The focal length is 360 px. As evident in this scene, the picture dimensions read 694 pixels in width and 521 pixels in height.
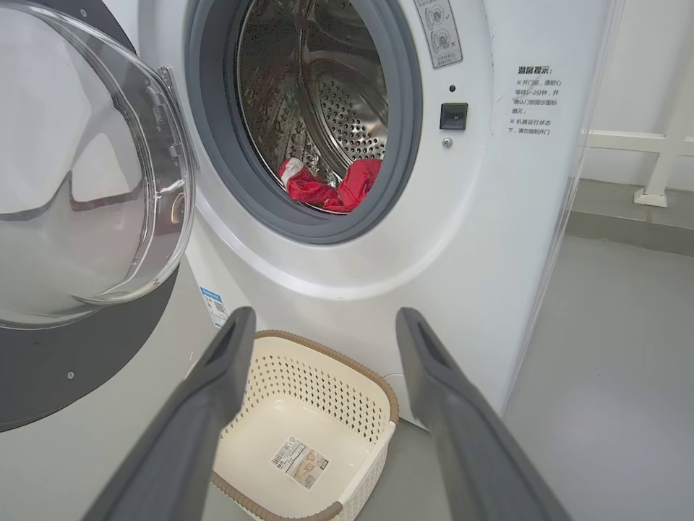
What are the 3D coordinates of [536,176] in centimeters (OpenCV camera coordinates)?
(15.0, -6.6, 30.2)

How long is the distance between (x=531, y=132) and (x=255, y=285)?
17.93 inches

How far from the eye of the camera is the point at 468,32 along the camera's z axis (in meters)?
0.30

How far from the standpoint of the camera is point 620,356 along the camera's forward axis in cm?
69.3

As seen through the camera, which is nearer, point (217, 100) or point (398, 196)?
point (398, 196)

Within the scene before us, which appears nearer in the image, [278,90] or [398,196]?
[398,196]

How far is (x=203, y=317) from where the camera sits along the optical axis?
872 mm

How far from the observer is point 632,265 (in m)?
0.94

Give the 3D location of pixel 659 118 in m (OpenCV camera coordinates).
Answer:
(0.838, -0.381, 1.026)

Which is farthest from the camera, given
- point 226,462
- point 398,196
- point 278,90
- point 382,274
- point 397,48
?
point 278,90

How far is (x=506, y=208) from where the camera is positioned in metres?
0.33

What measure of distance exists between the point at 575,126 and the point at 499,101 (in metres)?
0.06

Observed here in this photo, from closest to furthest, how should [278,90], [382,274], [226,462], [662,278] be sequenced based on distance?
[382,274]
[226,462]
[278,90]
[662,278]

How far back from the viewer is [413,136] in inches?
14.18

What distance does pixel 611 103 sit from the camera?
107.2cm

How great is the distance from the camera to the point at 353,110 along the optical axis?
30.54 inches

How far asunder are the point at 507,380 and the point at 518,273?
14.6 cm

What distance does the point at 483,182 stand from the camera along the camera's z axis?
326mm

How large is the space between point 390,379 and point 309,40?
0.68 meters

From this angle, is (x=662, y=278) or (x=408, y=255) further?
(x=662, y=278)

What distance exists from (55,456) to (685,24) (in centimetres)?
167.4

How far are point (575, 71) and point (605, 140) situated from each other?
101.0cm

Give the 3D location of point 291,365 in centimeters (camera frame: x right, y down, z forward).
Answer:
(-9.7, 18.3, 60.2)
